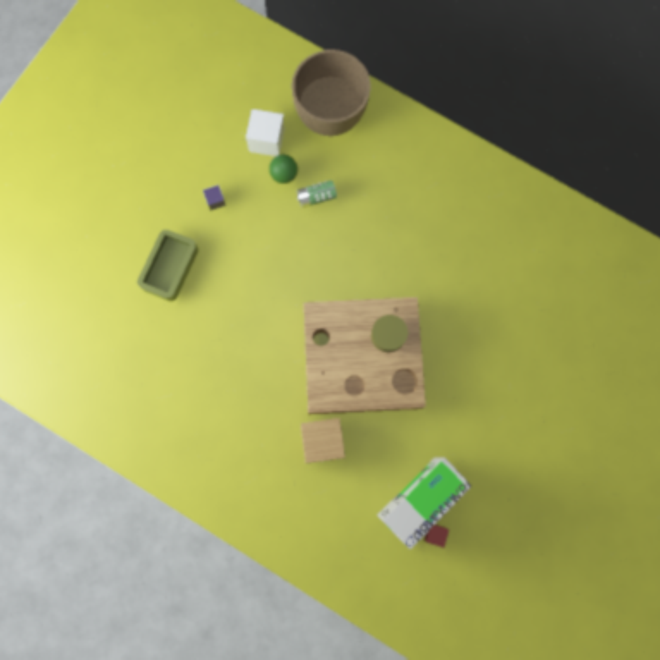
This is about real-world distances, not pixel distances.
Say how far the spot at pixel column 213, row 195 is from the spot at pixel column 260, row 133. 10.3 cm
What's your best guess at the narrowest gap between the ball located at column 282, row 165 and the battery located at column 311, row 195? 1.3 cm
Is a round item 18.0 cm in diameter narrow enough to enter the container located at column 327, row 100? No
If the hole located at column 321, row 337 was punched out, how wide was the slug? 2.3 cm
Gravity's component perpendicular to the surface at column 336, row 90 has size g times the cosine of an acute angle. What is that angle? 0°
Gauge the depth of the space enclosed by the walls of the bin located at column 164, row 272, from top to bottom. 1.6 cm
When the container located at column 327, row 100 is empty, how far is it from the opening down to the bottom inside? 5.1 cm
